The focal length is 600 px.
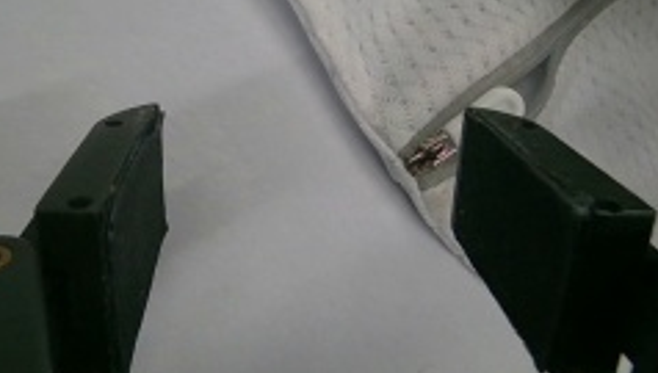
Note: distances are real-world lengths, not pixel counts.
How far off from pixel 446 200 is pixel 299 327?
0.168 feet

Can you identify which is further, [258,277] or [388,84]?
[388,84]

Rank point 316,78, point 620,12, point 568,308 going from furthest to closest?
1. point 620,12
2. point 316,78
3. point 568,308

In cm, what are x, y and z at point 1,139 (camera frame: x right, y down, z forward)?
(-6.9, -1.0, 11.8)

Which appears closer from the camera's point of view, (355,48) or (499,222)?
(499,222)

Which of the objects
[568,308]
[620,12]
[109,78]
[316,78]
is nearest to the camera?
[568,308]

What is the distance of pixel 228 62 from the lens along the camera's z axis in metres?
0.146

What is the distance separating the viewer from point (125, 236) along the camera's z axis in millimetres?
79

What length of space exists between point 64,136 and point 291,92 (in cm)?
5.7

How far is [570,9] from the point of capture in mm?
194

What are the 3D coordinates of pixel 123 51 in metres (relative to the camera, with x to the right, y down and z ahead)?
(-0.048, -0.032, 0.135)

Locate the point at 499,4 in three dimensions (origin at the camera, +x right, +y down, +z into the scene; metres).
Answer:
(0.048, -0.052, 0.175)

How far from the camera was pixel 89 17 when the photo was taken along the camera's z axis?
5.24 inches

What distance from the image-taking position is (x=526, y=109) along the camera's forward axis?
7.21 inches

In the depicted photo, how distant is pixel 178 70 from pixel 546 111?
10.9cm

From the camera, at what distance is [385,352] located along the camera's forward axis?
0.144 metres

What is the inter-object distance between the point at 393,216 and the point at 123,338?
0.090 metres

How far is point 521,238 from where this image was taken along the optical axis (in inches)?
3.50

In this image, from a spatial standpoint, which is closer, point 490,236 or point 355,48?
point 490,236

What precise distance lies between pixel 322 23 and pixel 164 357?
90mm

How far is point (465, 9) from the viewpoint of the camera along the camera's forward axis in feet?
0.564

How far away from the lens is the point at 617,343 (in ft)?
0.268
